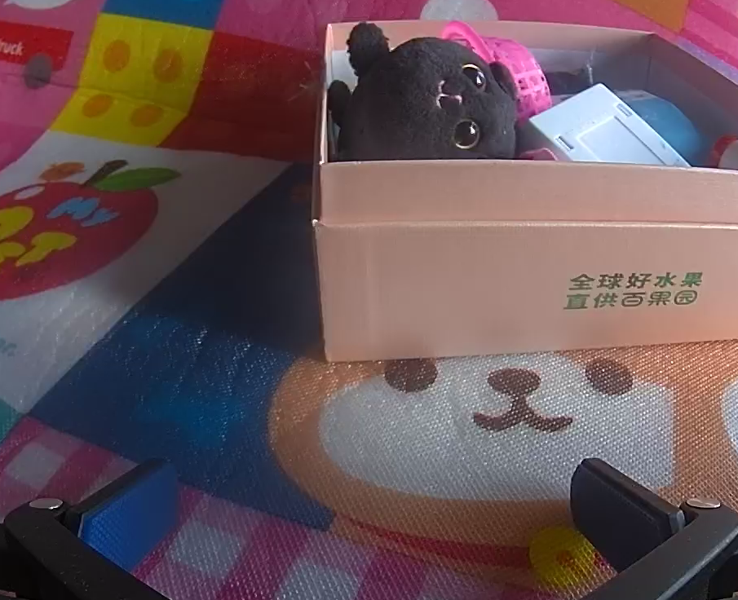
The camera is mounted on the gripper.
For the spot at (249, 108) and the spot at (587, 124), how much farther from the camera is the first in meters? 0.148m.
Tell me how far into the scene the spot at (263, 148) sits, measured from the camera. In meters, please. 0.340m.
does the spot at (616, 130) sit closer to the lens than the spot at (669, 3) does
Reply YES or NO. YES.
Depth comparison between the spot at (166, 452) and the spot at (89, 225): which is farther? The spot at (89, 225).
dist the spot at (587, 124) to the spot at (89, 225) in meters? 0.224m.
